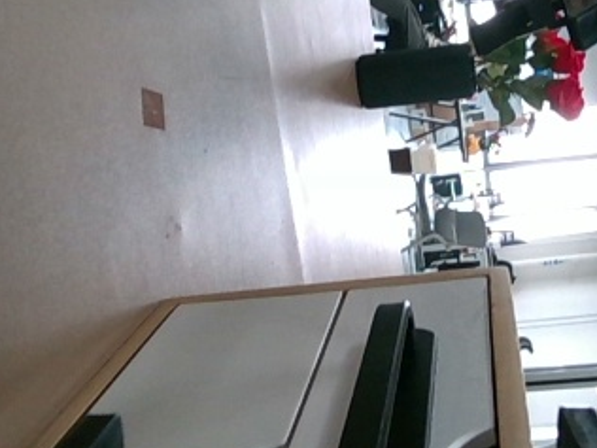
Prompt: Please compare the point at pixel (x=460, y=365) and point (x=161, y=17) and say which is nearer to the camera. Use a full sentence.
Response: The nearer to the camera, of the point at pixel (x=460, y=365) and point (x=161, y=17), is the point at pixel (x=460, y=365).

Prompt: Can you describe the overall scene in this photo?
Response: The view is turned on its side and shows an indoor room with a pale floor and bright windows. In the foreground is a light panel with a wood-coloured edge and a large black handle. Red flowers, chairs and other furniture are in the background.

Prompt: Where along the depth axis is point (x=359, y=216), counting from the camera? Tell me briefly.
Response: From the lens, point (x=359, y=216) is about 1.156 meters away.

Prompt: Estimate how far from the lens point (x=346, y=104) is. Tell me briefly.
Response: The camera depth at point (x=346, y=104) is 1.133 meters.

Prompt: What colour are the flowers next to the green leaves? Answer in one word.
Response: Red

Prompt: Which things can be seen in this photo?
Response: A pale panel with wooden edging, a black handle, red flowers with green leaves, chairs, windows and a pale floor.

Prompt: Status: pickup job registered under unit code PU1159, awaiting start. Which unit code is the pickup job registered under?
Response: PU1159

